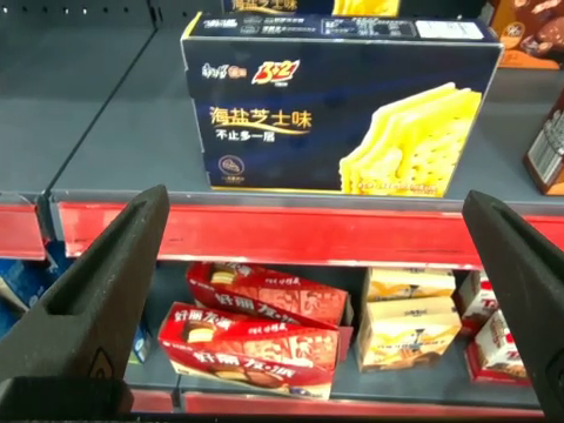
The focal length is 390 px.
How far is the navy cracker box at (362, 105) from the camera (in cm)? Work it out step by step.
Real size: about 15.1 cm
Opposite edges: (193, 101), (478, 109)
Apparent size = sqrt((478 - 193)^2 + (109 - 101)^2) = 285 px
Distance from the camera = focal length * real size / apparent size = 390 * 15.1 / 285 = 20.7 cm
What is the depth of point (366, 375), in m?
0.556
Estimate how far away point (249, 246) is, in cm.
25.7
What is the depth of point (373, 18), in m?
0.199
